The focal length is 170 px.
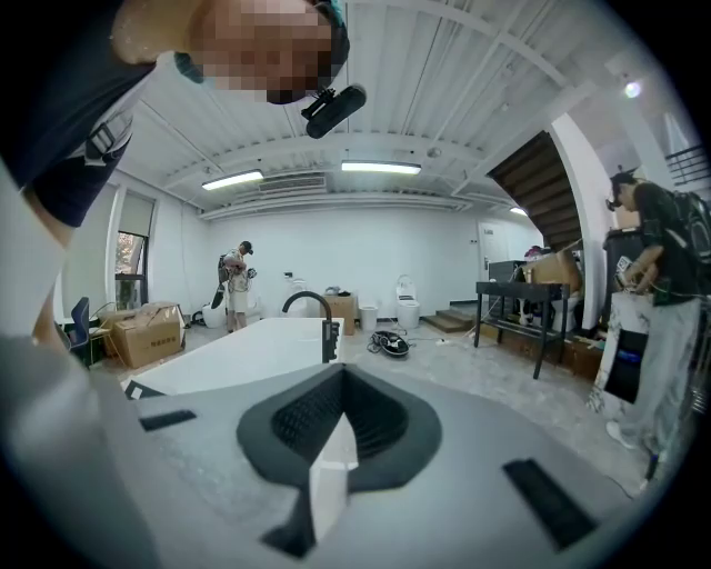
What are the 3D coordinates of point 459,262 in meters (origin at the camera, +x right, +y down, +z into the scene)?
(2.496, -0.448, 3.366)

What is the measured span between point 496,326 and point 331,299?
2.272m

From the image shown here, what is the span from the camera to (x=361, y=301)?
333.7cm

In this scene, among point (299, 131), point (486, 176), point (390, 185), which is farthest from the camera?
point (390, 185)

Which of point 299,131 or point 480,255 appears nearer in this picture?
point 299,131

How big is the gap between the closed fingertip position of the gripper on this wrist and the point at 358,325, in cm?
314.4

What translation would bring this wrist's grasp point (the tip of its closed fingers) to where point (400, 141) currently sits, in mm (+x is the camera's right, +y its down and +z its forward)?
(691, -1901, 1663)

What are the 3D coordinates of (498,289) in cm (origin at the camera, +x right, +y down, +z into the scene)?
(163.3, 7.4, 147.5)

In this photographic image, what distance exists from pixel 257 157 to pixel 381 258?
8.930ft

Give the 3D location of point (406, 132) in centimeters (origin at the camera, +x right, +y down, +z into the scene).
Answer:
(75.9, -197.0, 171.0)

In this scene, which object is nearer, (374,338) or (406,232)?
(374,338)

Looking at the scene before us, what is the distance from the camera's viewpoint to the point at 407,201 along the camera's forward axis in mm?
2968

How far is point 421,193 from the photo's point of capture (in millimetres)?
3191

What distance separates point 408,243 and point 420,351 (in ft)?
7.228

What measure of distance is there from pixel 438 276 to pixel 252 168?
4092 millimetres

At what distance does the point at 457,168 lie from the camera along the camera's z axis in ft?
7.421

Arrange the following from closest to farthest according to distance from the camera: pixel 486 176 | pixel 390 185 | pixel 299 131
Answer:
pixel 299 131
pixel 486 176
pixel 390 185

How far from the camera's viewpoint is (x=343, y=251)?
3309mm

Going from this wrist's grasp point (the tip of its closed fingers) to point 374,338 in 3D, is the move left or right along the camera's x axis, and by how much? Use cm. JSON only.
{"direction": "right", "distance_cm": 37.9}

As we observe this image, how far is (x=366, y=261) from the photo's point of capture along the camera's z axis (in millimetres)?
3319

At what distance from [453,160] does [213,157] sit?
373.6 cm

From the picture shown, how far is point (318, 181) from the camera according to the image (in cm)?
256.1

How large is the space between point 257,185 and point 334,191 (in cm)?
157.8

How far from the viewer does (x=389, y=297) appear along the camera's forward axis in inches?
131.70

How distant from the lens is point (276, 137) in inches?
67.49

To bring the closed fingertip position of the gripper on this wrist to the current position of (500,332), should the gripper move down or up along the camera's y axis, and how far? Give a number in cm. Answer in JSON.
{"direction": "down", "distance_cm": 63.3}
